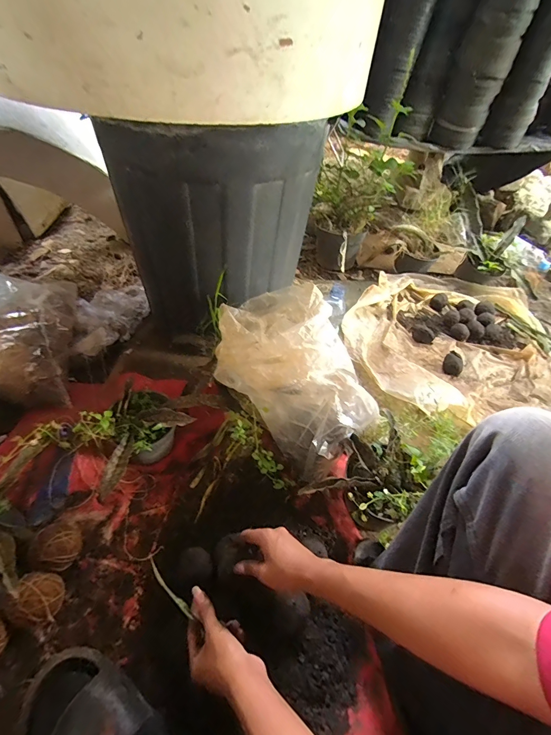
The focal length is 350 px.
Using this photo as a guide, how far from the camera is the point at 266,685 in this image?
38.2 cm

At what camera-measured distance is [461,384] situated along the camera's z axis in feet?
3.107

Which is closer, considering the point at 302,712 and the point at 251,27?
the point at 251,27

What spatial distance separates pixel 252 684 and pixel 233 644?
0.157 ft

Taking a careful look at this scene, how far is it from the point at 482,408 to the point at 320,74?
792 millimetres

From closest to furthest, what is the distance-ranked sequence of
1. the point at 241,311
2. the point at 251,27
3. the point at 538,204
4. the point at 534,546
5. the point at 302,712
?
1. the point at 534,546
2. the point at 251,27
3. the point at 302,712
4. the point at 241,311
5. the point at 538,204

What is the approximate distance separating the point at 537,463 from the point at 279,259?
594 millimetres

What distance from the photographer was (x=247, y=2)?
1.197 ft

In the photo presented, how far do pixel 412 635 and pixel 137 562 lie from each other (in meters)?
0.460

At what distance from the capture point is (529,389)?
3.161ft

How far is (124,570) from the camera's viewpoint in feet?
1.925

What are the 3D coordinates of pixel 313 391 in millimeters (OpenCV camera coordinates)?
(65, 41, 593)

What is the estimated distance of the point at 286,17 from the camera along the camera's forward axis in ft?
1.287

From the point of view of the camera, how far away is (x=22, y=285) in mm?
747

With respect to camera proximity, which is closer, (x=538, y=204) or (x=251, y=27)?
(x=251, y=27)

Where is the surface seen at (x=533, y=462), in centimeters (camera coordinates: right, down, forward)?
(23.5, 8.7, 31.8)

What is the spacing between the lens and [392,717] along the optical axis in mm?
491

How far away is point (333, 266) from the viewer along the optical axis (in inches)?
50.06

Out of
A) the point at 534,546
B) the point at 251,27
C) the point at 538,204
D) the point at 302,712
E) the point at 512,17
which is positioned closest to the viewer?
the point at 534,546

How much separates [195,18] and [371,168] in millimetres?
1028

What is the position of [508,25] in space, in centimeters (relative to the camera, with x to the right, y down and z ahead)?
(71.5, -105.0, 107.0)

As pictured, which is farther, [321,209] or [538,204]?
[538,204]

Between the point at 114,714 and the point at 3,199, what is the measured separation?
1.321 metres
